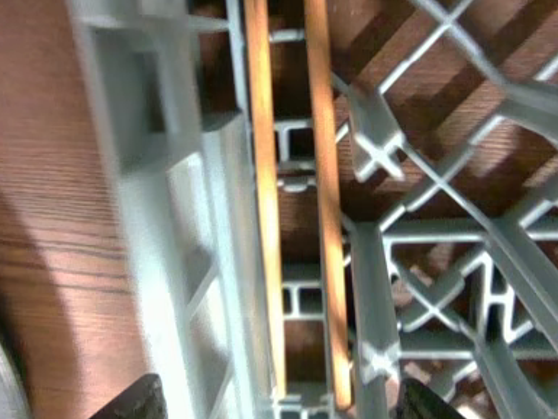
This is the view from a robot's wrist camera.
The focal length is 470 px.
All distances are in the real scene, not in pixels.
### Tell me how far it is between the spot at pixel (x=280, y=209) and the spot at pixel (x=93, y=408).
17.0 centimetres.

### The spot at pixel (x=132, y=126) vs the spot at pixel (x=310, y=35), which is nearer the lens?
The spot at pixel (x=132, y=126).

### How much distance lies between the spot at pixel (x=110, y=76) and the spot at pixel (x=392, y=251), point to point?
13.7 centimetres.

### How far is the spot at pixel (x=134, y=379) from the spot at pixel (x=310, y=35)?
19.8 centimetres.

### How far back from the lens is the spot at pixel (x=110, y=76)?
10.0 centimetres.

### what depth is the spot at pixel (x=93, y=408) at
26.3 centimetres.

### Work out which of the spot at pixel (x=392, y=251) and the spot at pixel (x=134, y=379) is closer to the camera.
The spot at pixel (x=392, y=251).

